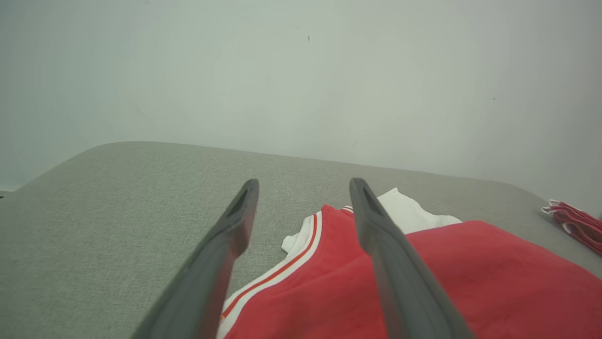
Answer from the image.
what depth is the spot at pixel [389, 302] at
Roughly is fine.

Roughly 6 centimeters

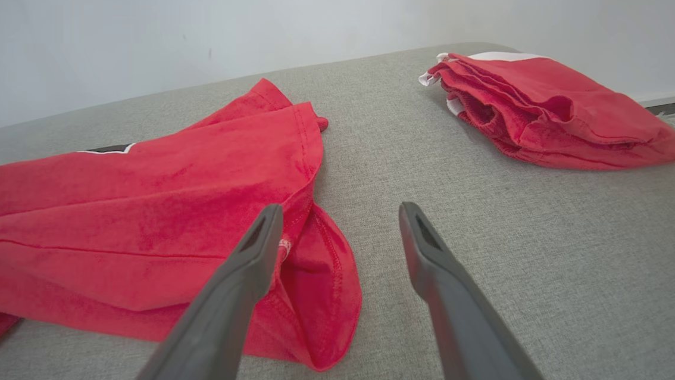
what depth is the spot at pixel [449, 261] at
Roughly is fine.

Roughly 8 centimeters

